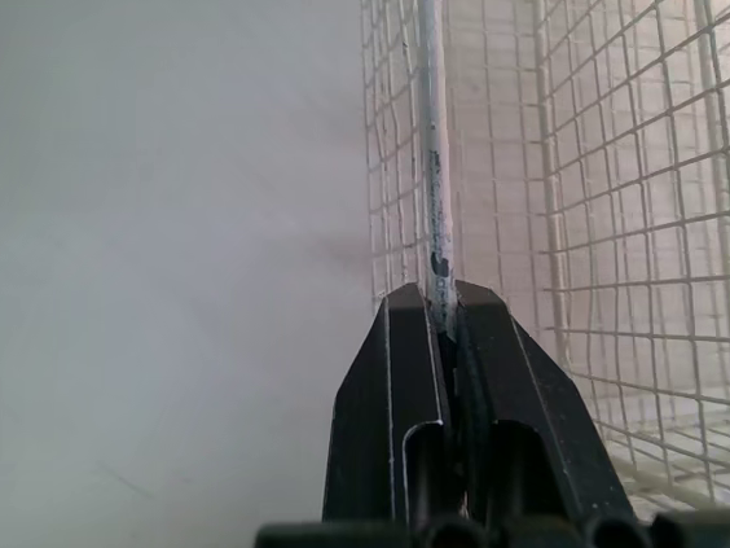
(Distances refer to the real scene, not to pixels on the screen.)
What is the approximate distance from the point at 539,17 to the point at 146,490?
0.233m

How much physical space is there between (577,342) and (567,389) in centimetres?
14.4

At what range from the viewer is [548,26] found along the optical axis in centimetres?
20.7

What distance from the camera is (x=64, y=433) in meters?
0.166

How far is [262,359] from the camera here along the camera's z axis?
178 mm

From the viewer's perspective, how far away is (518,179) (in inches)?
7.91

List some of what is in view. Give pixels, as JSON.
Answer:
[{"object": "wire basket", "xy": [434, 159]}]

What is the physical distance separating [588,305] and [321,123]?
126mm

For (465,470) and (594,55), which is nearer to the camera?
(465,470)

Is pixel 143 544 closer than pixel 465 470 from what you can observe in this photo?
No

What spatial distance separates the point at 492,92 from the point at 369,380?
165mm

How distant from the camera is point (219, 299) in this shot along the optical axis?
17.7 cm

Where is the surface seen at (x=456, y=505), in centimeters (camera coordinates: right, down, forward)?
(1.2, 3.1, 6.8)

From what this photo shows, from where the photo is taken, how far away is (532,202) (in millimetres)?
201

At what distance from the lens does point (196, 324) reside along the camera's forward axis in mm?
176

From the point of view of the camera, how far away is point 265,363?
0.585ft

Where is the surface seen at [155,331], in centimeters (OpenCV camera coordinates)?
(-7.1, 1.9, 17.3)
